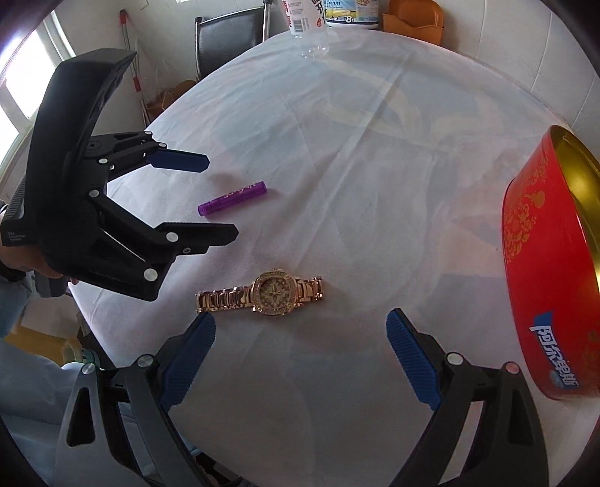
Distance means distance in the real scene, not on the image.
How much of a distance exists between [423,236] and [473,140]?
0.162 meters

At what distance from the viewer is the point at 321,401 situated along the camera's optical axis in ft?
0.383

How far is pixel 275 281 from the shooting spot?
143 millimetres

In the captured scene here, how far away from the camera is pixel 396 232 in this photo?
15.4 cm

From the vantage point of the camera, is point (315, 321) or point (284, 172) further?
point (284, 172)

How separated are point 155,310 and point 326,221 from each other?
151 millimetres

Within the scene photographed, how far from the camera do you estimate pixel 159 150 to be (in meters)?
0.150

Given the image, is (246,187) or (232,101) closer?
(246,187)

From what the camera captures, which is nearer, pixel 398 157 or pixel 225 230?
pixel 225 230

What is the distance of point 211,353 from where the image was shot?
0.136 meters

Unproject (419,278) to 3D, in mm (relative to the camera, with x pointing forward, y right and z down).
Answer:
(139, 79, 19)

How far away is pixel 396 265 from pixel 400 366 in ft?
0.219

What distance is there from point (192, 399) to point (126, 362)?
7.5 centimetres

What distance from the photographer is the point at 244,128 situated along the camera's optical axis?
224 millimetres

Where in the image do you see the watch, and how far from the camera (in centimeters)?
(268, 292), 14.1 centimeters

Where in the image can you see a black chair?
(229, 41)

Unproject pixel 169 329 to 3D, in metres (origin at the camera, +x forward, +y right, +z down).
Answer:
(0.145, -0.100, 0.060)

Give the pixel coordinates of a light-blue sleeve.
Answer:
[26, 374]

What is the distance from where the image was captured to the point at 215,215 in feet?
0.586

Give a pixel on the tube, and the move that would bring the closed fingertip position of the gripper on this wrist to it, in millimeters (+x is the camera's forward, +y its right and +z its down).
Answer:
(232, 199), offset (46, -57, -77)

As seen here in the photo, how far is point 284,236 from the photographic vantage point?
16.3 centimetres
